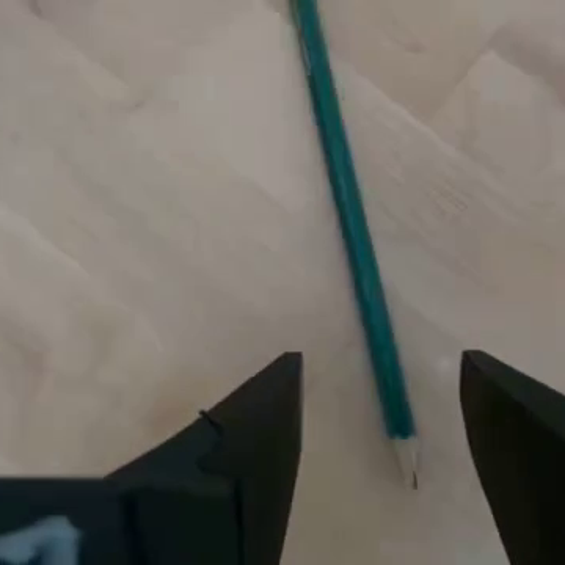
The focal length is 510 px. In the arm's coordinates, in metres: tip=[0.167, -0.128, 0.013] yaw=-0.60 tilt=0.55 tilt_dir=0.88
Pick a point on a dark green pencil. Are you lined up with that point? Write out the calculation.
Dark green pencil: at (353, 236)
Spot straight below the gripper: (366, 372)
Gap right in the image ~ -0.003 m
Gap up in the image ~ 0.037 m
Image right, in the arm's axes = (cos(yaw), sin(yaw)) = (cos(-0.60), sin(-0.60)) = (0.825, -0.565)
Image up, in the arm's axes = (-sin(yaw), cos(yaw)) = (0.565, 0.825)
Move = gap right * image right + gap up * image up = -0.003 * (0.825, -0.565) + 0.037 * (0.565, 0.825) = (0.018, 0.032) m
New position = tip + move = (0.167, -0.128) + (0.018, 0.032) = (0.185, -0.096) m
Length of the move = sqrt(0.018**2 + 0.032**2) = 0.037 m
Lined up (within 0.02 m)? 0.037 >= 0.02, so no
